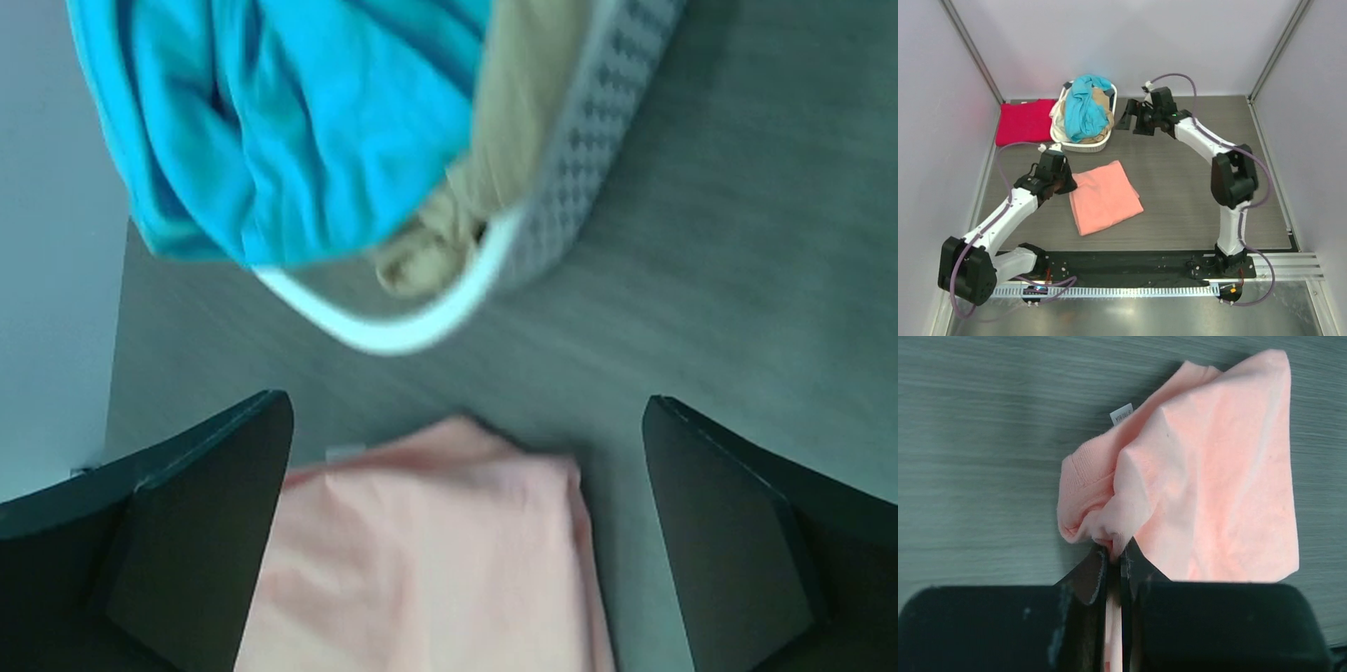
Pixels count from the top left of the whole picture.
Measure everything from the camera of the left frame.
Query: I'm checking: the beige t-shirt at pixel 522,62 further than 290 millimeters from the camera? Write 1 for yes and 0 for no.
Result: 0
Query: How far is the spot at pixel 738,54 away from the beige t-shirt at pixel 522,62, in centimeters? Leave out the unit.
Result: 11.1
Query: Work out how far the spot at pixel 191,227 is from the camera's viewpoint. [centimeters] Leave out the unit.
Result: 23.0
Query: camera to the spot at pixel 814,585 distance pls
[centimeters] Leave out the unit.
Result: 7.3
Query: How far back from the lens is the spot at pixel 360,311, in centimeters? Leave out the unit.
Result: 25.8
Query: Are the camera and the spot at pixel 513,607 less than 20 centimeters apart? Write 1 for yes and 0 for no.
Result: 0
